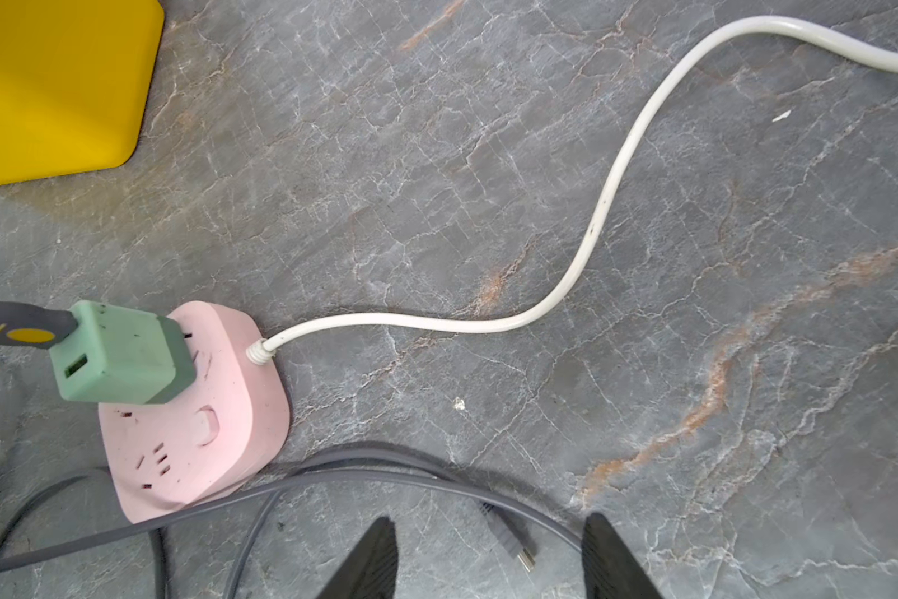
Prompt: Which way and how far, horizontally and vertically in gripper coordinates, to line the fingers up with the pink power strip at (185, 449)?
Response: left: 15.6cm; down: 5.3cm

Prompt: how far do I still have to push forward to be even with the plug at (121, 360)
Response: 8.2cm

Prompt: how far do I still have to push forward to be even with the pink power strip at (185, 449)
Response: 8.5cm

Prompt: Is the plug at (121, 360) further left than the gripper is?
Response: yes

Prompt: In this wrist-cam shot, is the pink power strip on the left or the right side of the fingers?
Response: left

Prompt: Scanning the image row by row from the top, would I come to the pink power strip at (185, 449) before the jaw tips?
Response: yes

